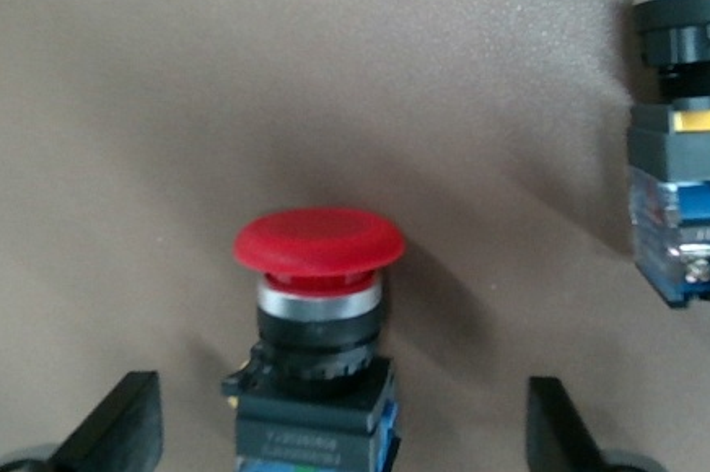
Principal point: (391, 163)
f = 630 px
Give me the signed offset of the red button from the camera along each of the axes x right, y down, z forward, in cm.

(-1.5, 1.9, 13.5)

